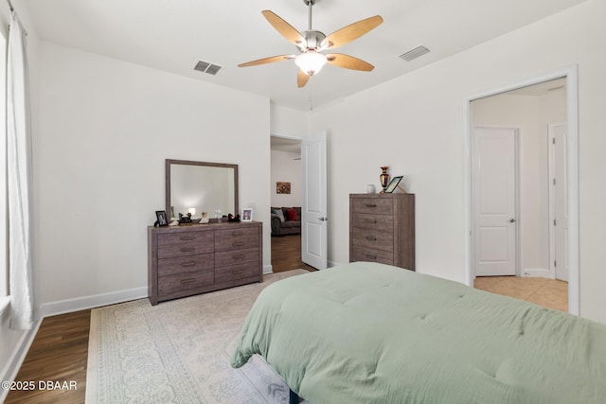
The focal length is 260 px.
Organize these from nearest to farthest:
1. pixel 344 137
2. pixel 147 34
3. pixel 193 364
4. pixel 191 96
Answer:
1. pixel 193 364
2. pixel 147 34
3. pixel 191 96
4. pixel 344 137

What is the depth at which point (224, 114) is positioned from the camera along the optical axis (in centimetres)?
388

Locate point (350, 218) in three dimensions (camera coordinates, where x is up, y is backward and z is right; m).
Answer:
(-0.22, -3.69, 0.67)

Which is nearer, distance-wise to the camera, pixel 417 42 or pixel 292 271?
pixel 417 42

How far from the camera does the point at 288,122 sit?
4.79 m

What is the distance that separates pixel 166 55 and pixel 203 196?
1740 mm

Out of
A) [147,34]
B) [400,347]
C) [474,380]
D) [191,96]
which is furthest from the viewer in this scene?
[191,96]

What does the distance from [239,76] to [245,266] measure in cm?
257

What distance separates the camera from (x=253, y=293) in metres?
3.35

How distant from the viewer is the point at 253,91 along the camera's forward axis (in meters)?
4.04

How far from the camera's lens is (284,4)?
2166mm

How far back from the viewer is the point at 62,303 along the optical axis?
9.27 feet

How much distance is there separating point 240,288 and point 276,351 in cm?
231

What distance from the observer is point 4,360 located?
1749 mm

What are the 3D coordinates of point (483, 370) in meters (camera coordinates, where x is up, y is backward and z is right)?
(-0.55, -0.86, 0.58)

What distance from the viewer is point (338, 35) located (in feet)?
6.41

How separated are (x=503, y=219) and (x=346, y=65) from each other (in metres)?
3.57

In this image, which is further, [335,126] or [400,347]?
[335,126]

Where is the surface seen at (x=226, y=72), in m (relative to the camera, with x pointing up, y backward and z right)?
(1.68, -3.41, -0.98)

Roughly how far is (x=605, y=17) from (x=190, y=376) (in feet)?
13.6

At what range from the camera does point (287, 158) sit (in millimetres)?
9055

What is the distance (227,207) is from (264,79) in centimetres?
187

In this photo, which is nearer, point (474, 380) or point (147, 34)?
point (474, 380)
